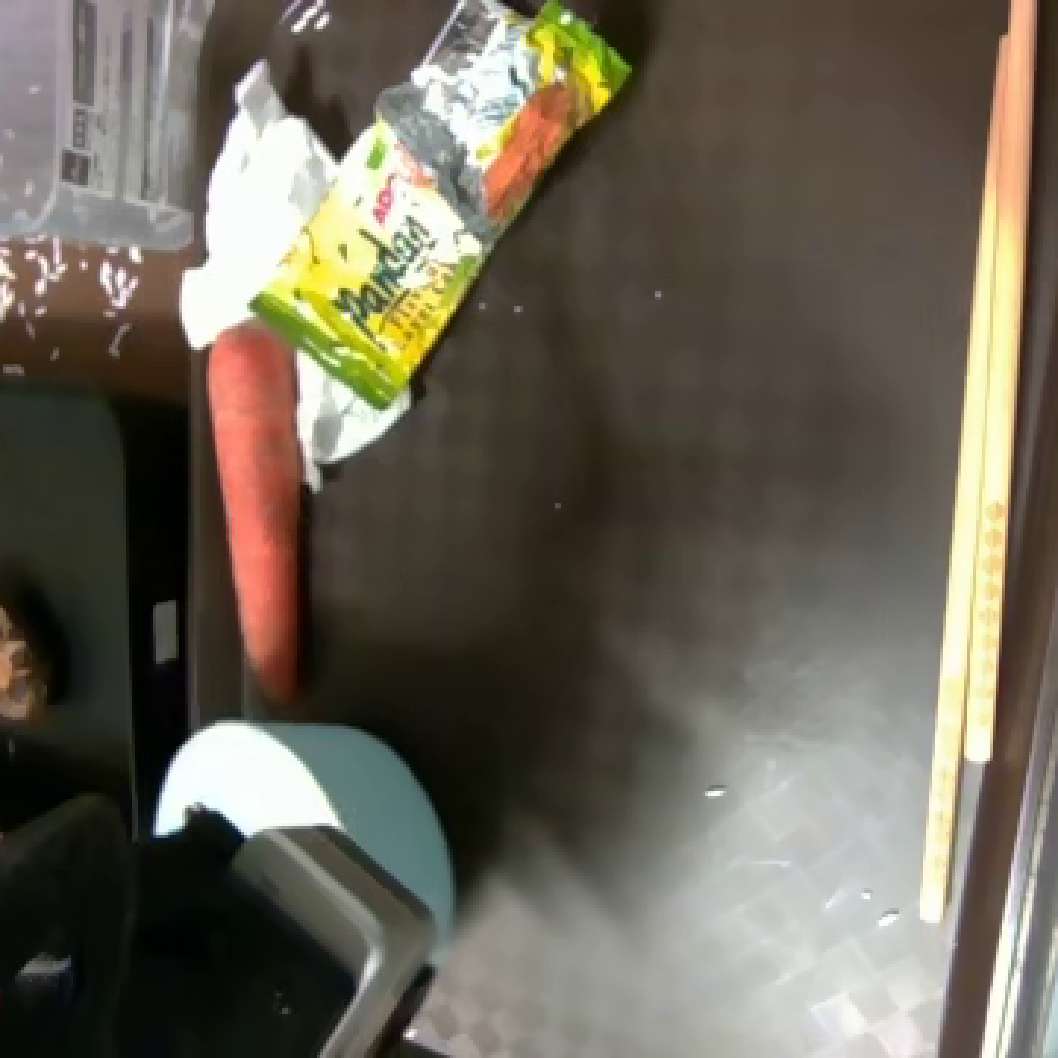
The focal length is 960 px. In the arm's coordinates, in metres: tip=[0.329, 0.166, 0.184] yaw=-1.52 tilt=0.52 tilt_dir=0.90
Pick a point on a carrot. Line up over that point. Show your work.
Carrot: at (248, 362)
Going straight down, the gripper lands at: (897, 591)
Gap right in the picture ≈ -0.211 m
Gap up in the picture ≈ 0.068 m
Picture right, in the arm's axes = (cos(yaw), sin(yaw)) = (cos(-1.52), sin(-1.52)) = (0.051, -0.999)
Picture up, in the arm's axes = (-sin(yaw), cos(yaw)) = (0.999, 0.051)
Move = gap right * picture right + gap up * picture up = -0.211 * (0.051, -0.999) + 0.068 * (0.999, 0.051) = (0.057, 0.214) m
New position = tip + move = (0.329, 0.166) + (0.057, 0.214) = (0.386, 0.380) m
Length of the move = sqrt(0.057^2 + 0.214^2) = 0.221 m
Lined up before the move (within 0.02 m)? 0.221 >= 0.02, so no
